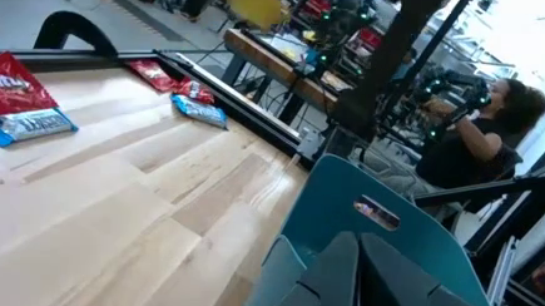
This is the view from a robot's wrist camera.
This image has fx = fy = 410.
the point at (x=10, y=5) vs the point at (x=287, y=192) depth delta (millimeters): 2606
the point at (x=264, y=218) vs the point at (x=444, y=232) depth delta (millimeters): 74
the point at (x=188, y=143) vs the point at (x=108, y=152) depth delta (millimeters): 126
the point at (x=123, y=35) observed depth (millimeters): 3934
